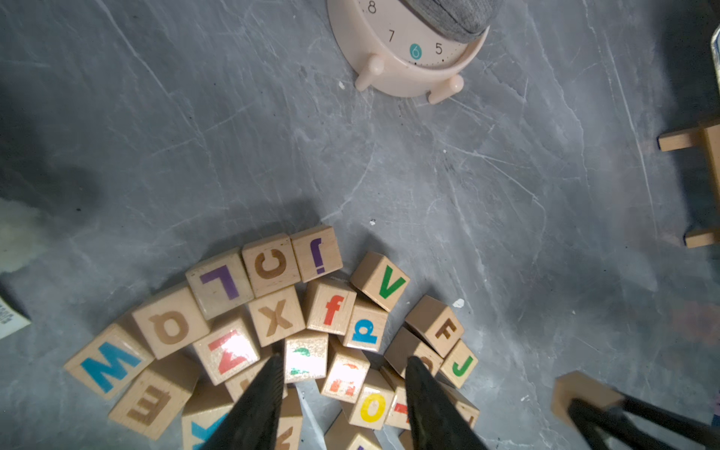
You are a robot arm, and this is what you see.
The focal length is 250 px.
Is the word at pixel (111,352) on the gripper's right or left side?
left
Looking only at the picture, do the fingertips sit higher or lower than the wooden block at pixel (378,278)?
lower
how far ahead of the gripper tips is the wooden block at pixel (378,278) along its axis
approx. 3.3 inches
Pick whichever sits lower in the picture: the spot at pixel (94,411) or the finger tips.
the spot at pixel (94,411)
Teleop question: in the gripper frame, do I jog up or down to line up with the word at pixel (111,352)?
down
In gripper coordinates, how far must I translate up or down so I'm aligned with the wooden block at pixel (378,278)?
1.0 inches down
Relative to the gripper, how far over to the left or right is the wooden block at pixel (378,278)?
0.9 inches to the right
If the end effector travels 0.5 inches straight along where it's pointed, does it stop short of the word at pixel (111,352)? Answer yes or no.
yes
